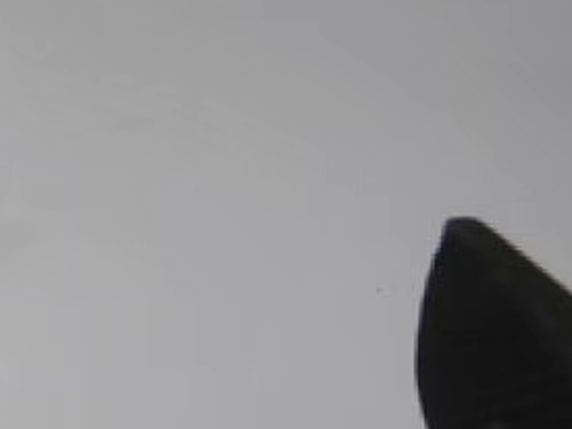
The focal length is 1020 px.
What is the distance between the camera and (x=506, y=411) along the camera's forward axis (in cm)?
10.3

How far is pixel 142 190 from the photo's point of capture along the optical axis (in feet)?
1.167

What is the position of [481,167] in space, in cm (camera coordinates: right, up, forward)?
(7.0, 1.7, 38.0)

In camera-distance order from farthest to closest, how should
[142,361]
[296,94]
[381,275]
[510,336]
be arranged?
[296,94] → [381,275] → [142,361] → [510,336]

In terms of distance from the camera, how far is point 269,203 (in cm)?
36.1

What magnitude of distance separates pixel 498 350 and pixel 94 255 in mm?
252

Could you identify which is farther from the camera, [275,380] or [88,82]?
[88,82]

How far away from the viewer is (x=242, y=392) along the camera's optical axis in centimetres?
32.7

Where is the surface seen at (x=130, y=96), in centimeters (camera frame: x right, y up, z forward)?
(-5.8, 4.3, 37.4)

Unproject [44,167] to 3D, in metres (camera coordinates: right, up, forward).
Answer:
(-0.085, 0.016, 0.355)

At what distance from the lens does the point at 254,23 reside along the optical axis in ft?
1.304

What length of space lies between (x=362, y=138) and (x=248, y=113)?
1.69 inches

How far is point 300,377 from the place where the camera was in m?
0.332

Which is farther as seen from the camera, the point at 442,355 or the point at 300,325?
the point at 300,325

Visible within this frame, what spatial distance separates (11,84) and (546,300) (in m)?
0.299

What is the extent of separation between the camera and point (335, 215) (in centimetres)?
36.2

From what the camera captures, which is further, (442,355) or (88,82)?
(88,82)

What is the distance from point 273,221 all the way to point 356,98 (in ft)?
0.207

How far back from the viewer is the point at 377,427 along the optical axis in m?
0.329

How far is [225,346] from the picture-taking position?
13.12 inches

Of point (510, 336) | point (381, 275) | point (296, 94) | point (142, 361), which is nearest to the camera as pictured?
point (510, 336)

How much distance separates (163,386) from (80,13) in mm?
152

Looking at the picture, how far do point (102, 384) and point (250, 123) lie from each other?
110 millimetres
